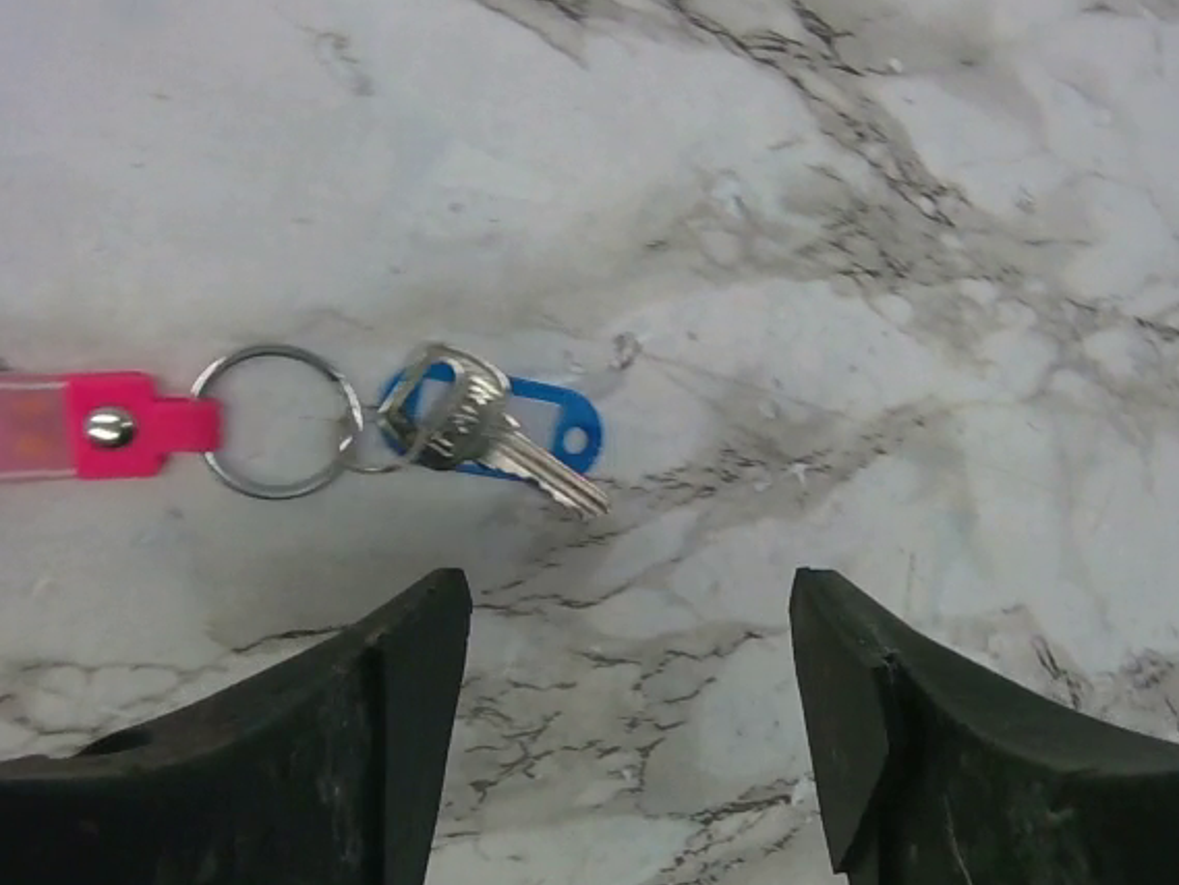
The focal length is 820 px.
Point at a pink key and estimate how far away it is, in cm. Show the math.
Location: (94, 427)
Edges: (109, 374), (111, 477)
Span in the image = √((111 - 109)² + (477 - 374)²) = 103 px
Physical span ≈ 1.9 cm
Distance = focal length × physical span / span in the image = 820 × 1.9 / 103 = 15.1 cm
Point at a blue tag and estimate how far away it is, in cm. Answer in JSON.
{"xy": [577, 417], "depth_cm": 18.5}
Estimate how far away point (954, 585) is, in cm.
24.3
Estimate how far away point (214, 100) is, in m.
0.147
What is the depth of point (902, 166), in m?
0.213
